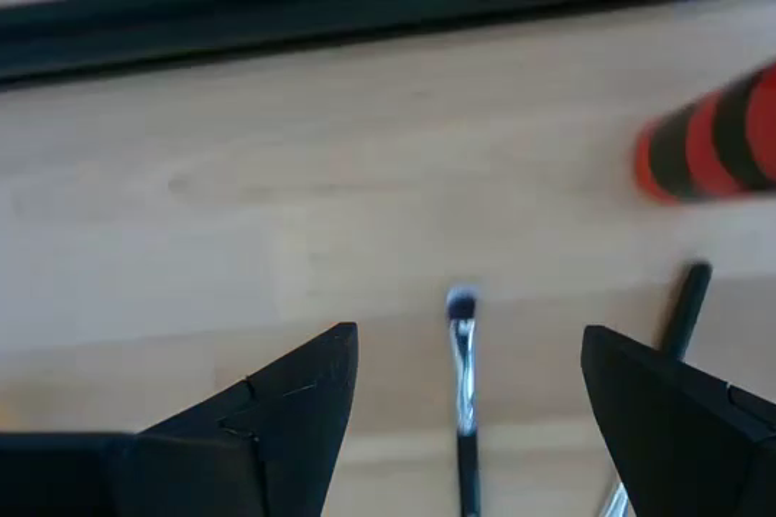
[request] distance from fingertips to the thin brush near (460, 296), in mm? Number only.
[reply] 62
